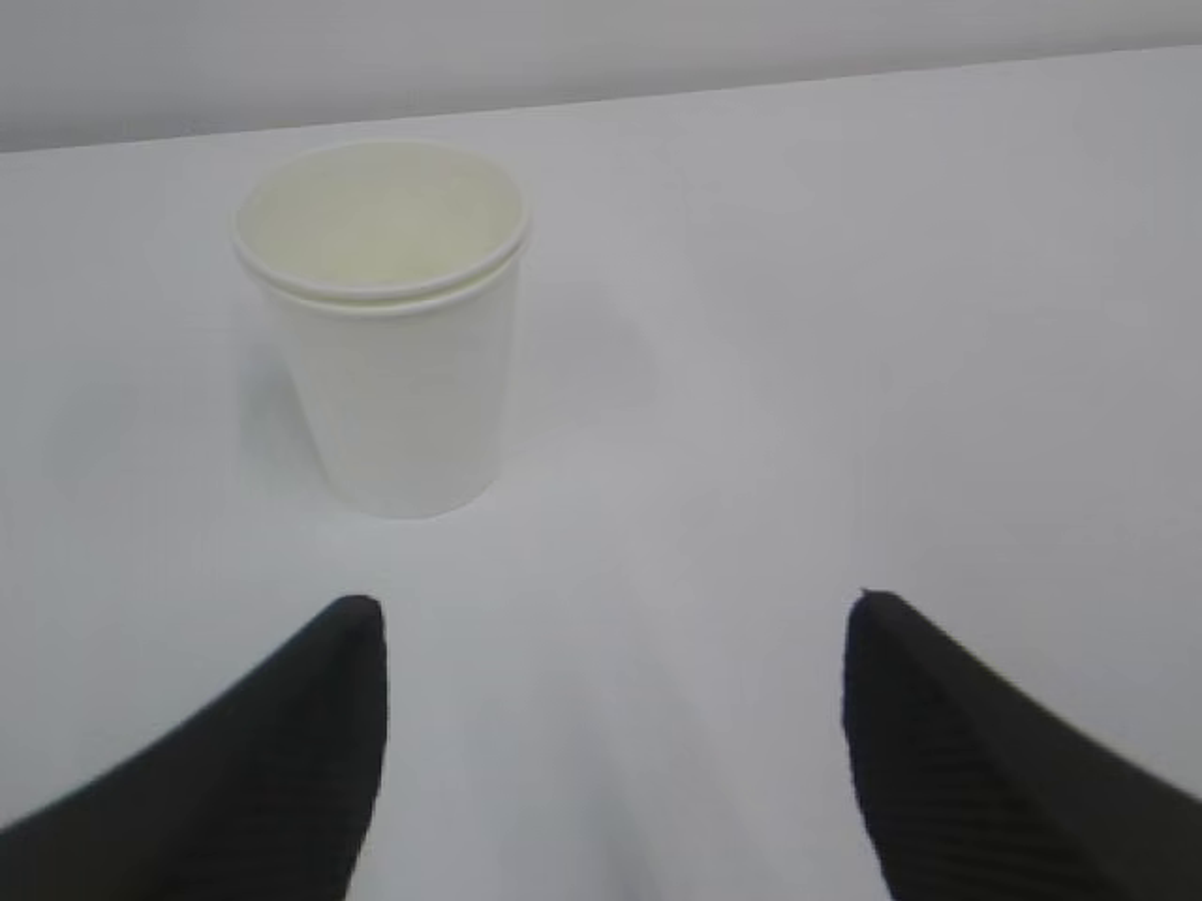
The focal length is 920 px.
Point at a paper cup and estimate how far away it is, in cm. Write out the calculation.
Position in the image: (382, 248)
Endpoints: (347, 146), (486, 484)
Apparent span = √((486 - 347)² + (484 - 146)²) = 365 px
True span ≈ 9.8 cm
Depth = focal length × true span / apparent span = 920 × 9.8 / 365 = 24.7 cm
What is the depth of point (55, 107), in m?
0.421
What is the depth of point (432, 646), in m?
0.228
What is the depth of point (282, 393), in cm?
29.4
